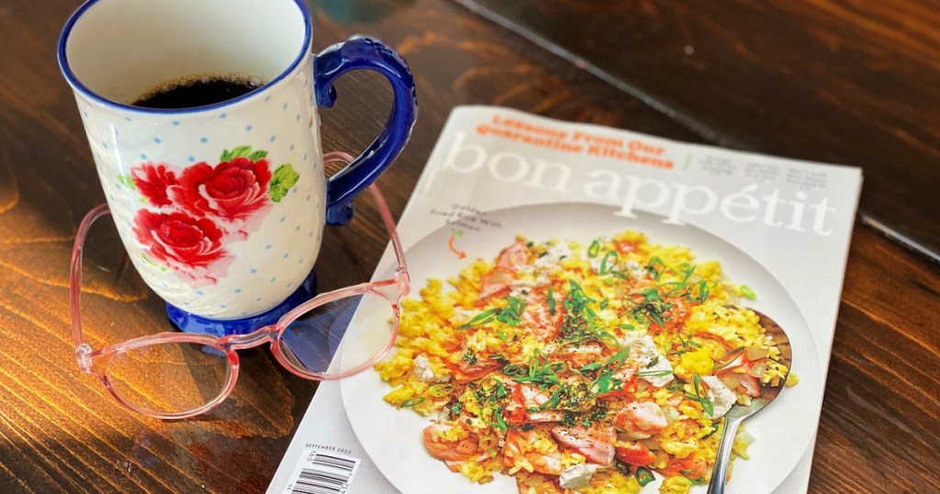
* **the pink eyeglass frame depth estimate:** 20.3in
* **the eyeglasses depth estimate:** 20.7in
* **the magazine depth estimate:** 21.0in
